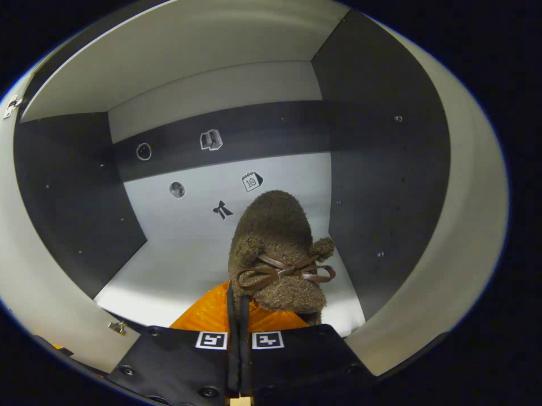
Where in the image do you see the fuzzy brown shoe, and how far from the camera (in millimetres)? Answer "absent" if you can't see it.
(277, 248), 121 millimetres

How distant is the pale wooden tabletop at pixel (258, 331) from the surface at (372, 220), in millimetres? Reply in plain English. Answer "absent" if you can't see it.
absent

